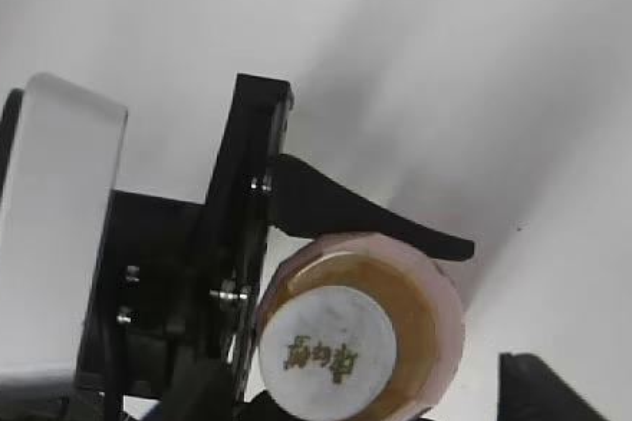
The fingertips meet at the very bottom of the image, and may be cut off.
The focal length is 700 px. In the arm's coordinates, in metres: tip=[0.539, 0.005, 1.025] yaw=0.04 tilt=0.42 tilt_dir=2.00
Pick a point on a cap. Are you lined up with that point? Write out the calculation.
Cap: pixel (329, 354)
Where the gripper would land: (391, 366)
Gap right in the image: about -0.014 m
Gap up in the image: about 0.003 m
Image right, in the arm's axes = (cos(yaw), sin(yaw)) = (cos(0.04), sin(0.04)) = (0.999, 0.040)
Image up, in the arm's axes = (-sin(yaw), cos(yaw)) = (-0.040, 0.999)
Move = gap right * image right + gap up * image up = -0.014 * (0.999, 0.040) + 0.003 * (-0.040, 0.999) = (-0.014, 0.002) m
Goal = tip + move = (0.539, 0.005) + (-0.014, 0.002) = (0.525, 0.007) m
Length of the move = sqrt((-0.014)^2 + 0.002^2) = 0.014 m
Lined up (within 0.02 m)? 0.014 < 0.02, so yes
